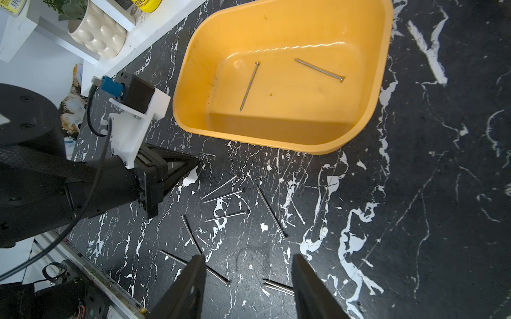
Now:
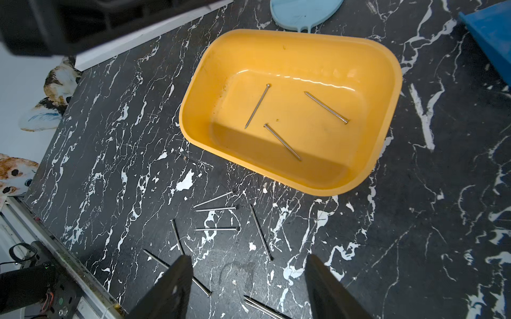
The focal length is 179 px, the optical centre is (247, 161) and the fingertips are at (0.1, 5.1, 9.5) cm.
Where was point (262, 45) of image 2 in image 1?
[242, 21]
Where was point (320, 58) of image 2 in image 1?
[303, 17]
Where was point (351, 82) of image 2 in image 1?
[341, 35]
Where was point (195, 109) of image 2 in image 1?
[189, 100]
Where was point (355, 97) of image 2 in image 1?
[348, 50]
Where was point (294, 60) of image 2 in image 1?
[278, 28]
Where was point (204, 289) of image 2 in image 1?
[222, 279]
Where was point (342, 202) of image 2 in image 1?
[352, 162]
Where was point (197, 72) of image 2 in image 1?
[184, 63]
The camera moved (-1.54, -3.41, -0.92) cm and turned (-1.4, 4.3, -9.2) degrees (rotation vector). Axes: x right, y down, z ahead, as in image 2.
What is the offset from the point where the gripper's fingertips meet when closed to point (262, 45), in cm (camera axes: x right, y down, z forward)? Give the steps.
Same point in image 1: (242, 21)
Lens distortion: small
Without the rotation = (242, 21) rotated by (1.4, -4.3, 9.2) degrees = (252, 14)
Shift in y = 14 - 45 = -31 px
Pixels from centre = 14 - 161 = -147 px
Depth = (focal length · move down - pixels from centre · move ahead) / shift = (179 · (-3.41) - (-147) · (-0.92)) / (-31) = (-610.39 - 135.24) / (-31) = -745.63 / (-31) = 24.1 cm
Right of the camera ≈ 1.9 cm
Down from the camera ≈ -14.5 cm
From the fingertips = (right, down, depth) - fingertips = (1.9, -14.5, 24.1) - (0.1, 5.1, 9.5) = (1.8, -19.6, 14.6) cm
Between the fingers? no
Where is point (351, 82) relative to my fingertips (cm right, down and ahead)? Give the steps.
Same point in image 1: (341, 35)
Lens distortion: small, but non-square pixels can throw off triangulation
Estimated depth ≈ 23.6 cm
Right of the camera ≈ 13.7 cm
Down from the camera ≈ -9.7 cm
From the fingertips = (right, down, depth) - fingertips = (13.7, -9.7, 23.6) - (0.1, 5.1, 9.5) = (13.6, -14.8, 14.1) cm
Between the fingers? no
